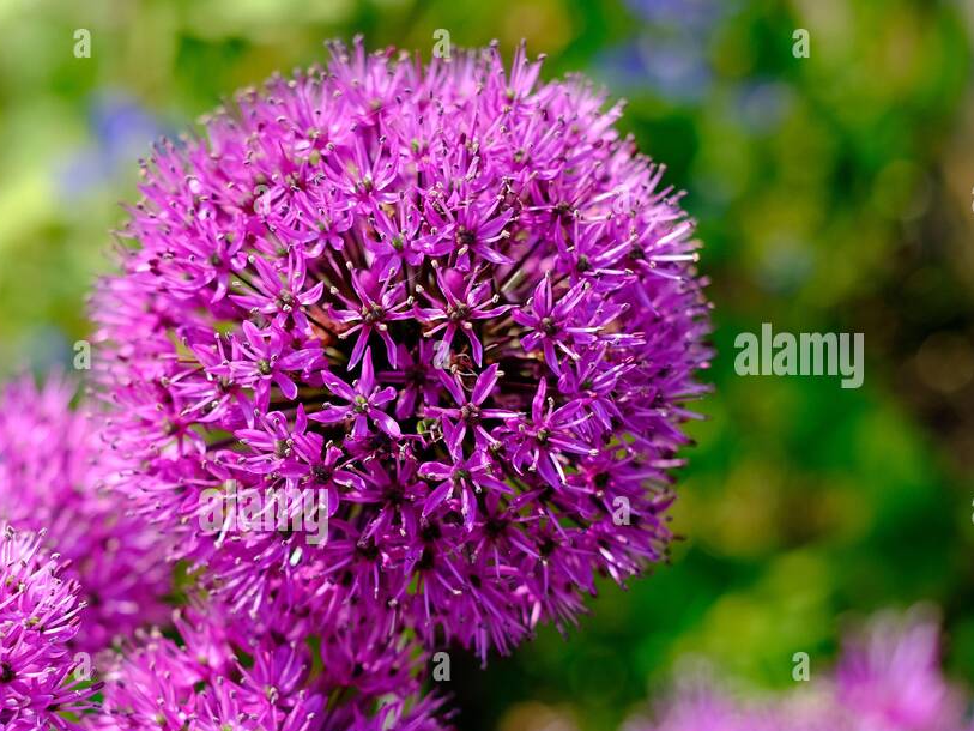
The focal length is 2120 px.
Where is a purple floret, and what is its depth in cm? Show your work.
Position in the image: (407, 346)
Edges: (132, 216), (678, 463)
Size in pixels = √((678 - 132)² + (463 - 216)²) = 599 px
Real size ≈ 9.5 cm
Depth = focal length × real size / size in pixels = 2120 × 9.5 / 599 = 33.6 cm
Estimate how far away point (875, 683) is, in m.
0.392
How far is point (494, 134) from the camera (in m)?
0.335
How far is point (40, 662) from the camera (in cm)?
33.3
